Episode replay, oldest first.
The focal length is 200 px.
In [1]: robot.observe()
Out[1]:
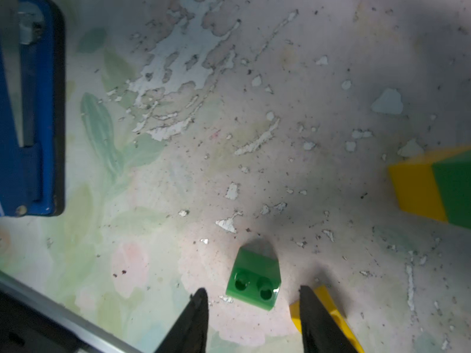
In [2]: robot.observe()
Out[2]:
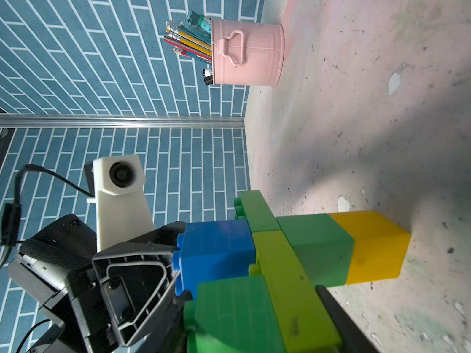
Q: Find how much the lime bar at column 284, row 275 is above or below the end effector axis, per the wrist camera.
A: up: 0.7 inches
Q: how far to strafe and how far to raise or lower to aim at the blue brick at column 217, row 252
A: left: 0.7 inches, up: 0.5 inches
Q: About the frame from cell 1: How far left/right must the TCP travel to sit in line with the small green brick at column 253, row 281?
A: right: 0.1 inches
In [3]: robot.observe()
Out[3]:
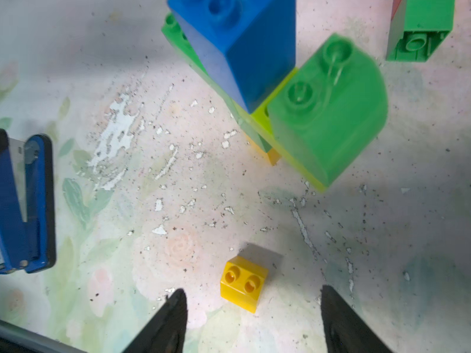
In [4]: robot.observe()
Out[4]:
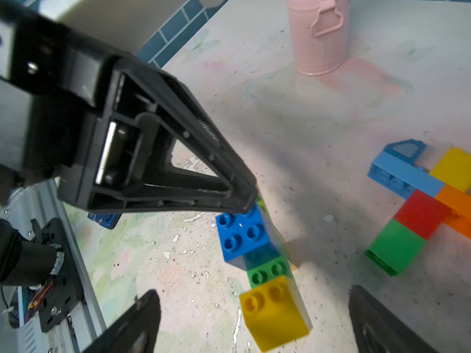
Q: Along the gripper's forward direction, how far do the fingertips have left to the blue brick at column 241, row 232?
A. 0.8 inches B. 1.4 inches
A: B
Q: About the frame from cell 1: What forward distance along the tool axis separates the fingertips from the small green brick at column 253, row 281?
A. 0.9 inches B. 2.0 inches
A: A
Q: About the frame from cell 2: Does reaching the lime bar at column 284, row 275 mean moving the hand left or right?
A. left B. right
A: B
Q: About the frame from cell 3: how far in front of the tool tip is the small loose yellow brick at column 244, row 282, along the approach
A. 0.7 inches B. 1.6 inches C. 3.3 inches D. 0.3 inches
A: B
